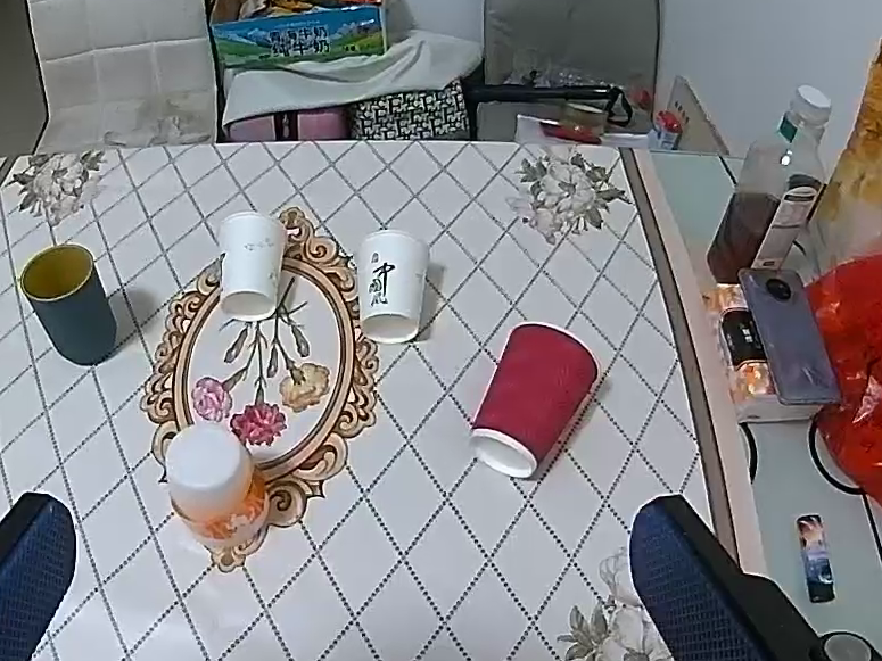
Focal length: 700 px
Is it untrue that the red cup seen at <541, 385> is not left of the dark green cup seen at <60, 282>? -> no
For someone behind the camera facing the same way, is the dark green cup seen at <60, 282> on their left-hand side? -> yes
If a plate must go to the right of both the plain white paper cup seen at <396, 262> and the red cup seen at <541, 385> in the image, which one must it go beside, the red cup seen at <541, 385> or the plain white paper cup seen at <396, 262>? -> the red cup
